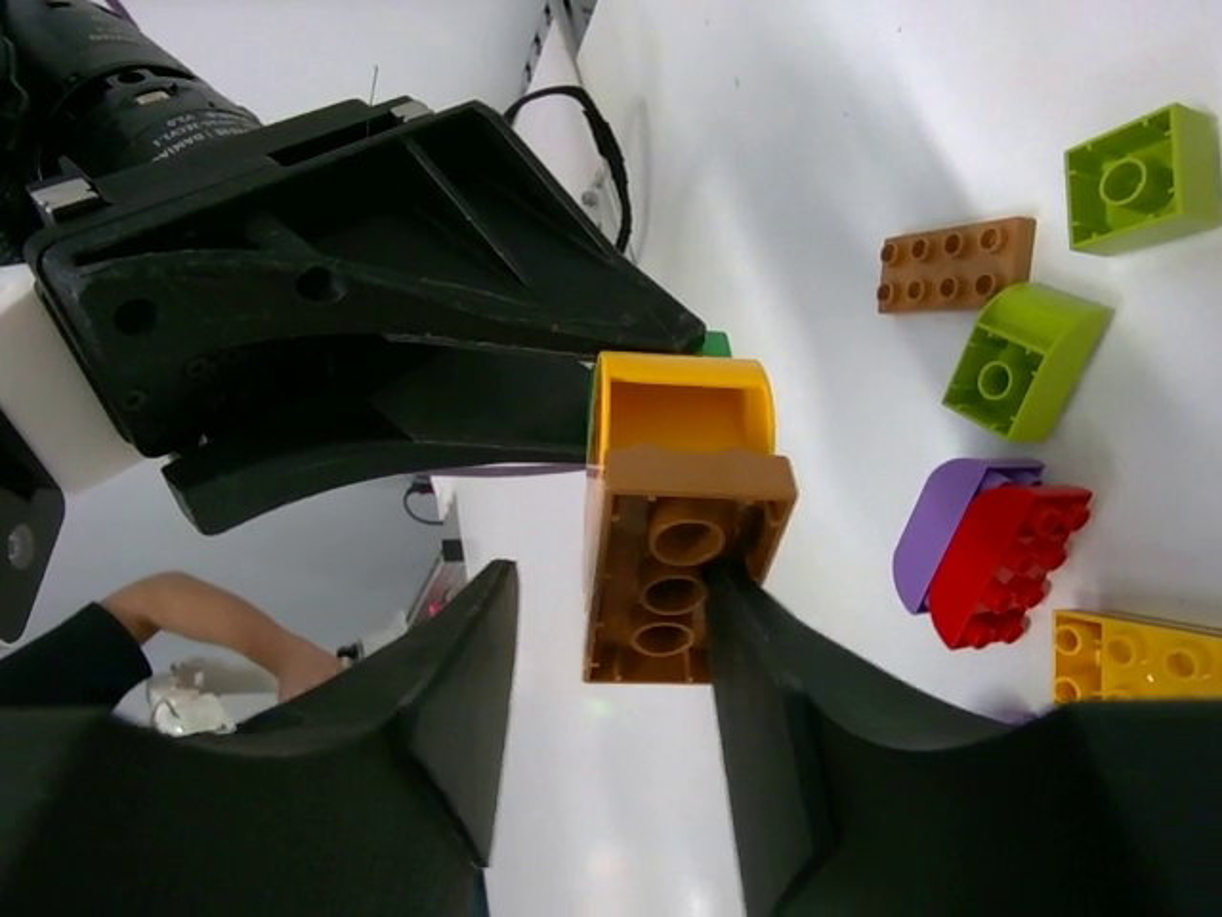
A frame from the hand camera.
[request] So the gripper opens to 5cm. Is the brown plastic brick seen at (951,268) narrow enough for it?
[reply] yes
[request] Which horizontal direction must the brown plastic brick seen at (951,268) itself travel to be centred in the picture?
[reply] left
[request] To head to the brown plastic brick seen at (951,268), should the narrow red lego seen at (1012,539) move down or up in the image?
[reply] up
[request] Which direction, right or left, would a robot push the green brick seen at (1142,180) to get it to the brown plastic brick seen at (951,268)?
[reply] left
